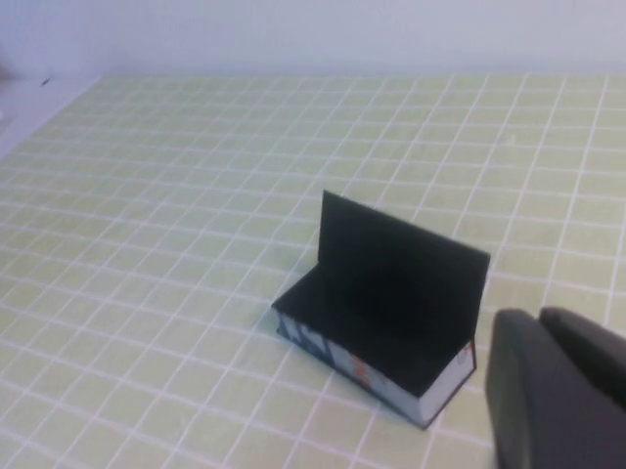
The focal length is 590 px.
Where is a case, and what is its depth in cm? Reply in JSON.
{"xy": [391, 313], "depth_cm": 48.3}
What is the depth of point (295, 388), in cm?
49.6
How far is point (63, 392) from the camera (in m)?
0.562
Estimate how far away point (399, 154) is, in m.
0.726
